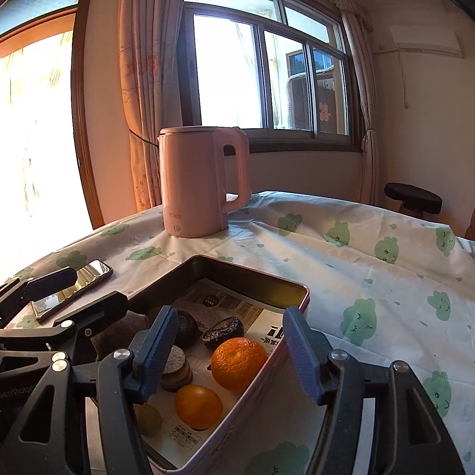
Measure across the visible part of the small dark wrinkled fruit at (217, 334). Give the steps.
Physical span: about 4.0 cm
Edges: (203, 342), (242, 323)
Apparent span = sqrt((242 - 203)^2 + (342 - 323)^2) = 43 px
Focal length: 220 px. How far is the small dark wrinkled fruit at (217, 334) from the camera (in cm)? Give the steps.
Distance from the camera = focal length * physical span / apparent span = 220 * 4.0 / 43 = 20.5 cm
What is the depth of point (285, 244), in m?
0.367
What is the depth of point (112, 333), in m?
0.146
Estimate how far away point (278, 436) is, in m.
0.121
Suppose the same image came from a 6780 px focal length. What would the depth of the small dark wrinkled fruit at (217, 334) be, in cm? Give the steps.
Distance from the camera = focal length * physical span / apparent span = 6780 * 4.0 / 43 = 630.7 cm
